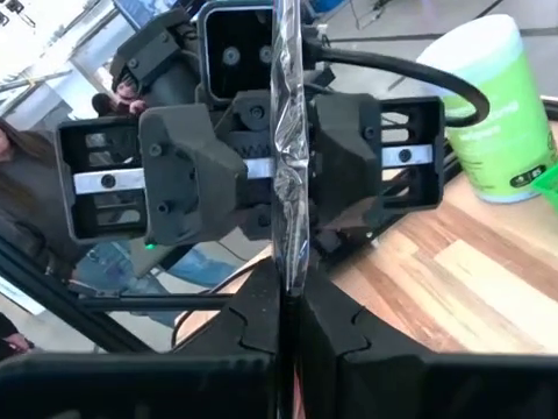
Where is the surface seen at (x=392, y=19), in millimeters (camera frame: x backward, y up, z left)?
(-4097, 2016, -1191)

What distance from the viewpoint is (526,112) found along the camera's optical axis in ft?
1.470

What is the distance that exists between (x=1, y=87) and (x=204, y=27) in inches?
196.70

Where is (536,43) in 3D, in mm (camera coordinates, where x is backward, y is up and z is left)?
(-2294, 956, -1477)

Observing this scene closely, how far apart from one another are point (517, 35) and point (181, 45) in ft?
1.223

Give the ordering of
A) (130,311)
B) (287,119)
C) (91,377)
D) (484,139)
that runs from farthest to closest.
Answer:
(130,311), (484,139), (287,119), (91,377)

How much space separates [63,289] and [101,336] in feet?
0.323

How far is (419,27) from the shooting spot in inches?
138.02

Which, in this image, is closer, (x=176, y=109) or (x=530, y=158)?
(x=176, y=109)

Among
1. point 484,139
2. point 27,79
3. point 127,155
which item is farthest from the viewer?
point 27,79

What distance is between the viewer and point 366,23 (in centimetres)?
446.2

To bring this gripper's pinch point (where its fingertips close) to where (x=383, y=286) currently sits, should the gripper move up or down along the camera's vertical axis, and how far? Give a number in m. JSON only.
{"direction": "down", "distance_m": 0.090}

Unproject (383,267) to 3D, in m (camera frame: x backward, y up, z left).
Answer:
(-0.574, -0.085, -0.153)

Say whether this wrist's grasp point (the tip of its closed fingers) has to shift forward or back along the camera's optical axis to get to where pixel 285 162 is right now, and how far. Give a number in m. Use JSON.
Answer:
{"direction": "back", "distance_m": 0.018}

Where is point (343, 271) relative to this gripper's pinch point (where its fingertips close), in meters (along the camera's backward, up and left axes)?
(-0.502, -0.080, -0.100)

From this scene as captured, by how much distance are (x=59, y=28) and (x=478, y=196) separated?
473.8 centimetres

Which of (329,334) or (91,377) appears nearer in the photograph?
(91,377)

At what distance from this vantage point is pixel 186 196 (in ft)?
0.530

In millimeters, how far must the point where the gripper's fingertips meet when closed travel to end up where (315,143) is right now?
72

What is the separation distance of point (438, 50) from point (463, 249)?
0.252 m

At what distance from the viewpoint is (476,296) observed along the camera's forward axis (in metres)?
0.458

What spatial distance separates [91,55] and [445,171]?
15.028 ft

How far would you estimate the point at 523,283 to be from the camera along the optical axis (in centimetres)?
43.7

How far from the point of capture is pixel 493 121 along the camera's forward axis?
450 millimetres

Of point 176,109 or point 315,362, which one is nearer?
point 315,362

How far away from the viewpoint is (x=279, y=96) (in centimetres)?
9.5

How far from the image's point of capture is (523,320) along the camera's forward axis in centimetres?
40.9
